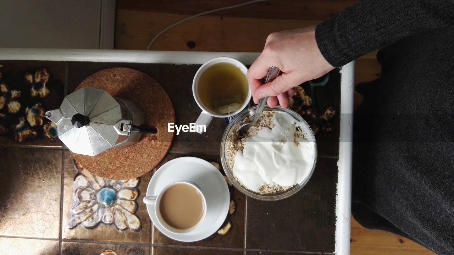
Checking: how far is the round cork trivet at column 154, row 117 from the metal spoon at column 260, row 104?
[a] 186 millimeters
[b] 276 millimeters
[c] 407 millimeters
[a]
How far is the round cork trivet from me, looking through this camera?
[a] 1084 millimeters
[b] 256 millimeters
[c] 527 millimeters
[c]
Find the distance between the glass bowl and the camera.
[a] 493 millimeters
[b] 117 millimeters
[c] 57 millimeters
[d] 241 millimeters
[a]
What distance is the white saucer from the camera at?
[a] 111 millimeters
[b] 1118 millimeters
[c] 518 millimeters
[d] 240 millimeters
[c]
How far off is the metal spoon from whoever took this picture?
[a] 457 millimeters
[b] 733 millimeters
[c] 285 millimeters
[a]
